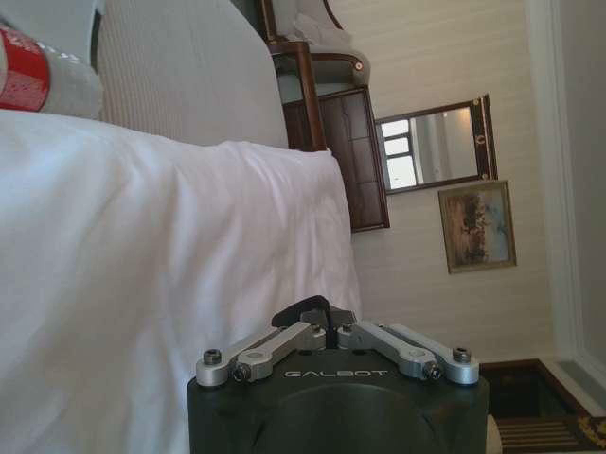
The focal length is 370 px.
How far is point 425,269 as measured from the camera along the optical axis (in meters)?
3.557

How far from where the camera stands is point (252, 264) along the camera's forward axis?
12.18 inches

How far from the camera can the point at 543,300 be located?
11.308ft

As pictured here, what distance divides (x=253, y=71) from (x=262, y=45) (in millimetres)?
290

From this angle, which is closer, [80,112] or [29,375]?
[29,375]

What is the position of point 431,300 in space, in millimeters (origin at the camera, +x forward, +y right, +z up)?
(3602, 1224, -661)

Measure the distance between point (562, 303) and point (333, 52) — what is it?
9.894ft

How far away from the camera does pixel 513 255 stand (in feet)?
11.200

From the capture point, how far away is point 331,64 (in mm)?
2736

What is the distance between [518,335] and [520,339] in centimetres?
4.4

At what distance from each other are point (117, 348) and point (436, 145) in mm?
3493

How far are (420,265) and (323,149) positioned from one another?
2.306m

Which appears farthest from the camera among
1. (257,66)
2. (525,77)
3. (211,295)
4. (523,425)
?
(525,77)

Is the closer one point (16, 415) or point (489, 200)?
point (16, 415)

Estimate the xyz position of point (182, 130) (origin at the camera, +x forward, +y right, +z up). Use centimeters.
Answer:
(60.2, -19.8, 16.4)

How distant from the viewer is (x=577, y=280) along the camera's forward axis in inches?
131.18

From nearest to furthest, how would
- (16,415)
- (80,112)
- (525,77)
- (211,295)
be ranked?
1. (16,415)
2. (211,295)
3. (80,112)
4. (525,77)

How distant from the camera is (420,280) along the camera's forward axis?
141.05 inches

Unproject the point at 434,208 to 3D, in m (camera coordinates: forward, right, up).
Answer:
(3.447, 1.197, 0.217)

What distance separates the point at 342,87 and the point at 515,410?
3.239 metres

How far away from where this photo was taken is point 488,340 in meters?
3.588

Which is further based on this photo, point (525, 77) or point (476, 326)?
point (476, 326)

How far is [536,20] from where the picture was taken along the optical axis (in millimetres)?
3057
